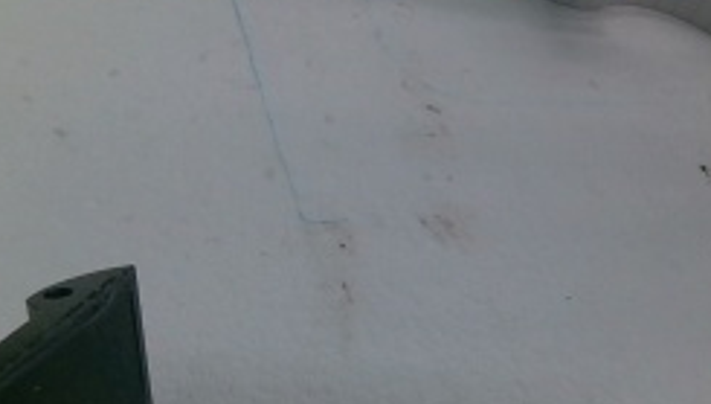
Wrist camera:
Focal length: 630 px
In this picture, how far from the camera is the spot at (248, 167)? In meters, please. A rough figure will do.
0.19 m.
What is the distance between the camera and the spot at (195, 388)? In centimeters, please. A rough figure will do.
14 cm.
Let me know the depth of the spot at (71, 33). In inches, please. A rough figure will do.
8 in.
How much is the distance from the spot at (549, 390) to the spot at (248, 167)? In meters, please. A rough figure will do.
0.11 m.
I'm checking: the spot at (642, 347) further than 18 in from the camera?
No.
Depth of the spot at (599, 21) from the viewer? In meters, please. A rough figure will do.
0.31 m.
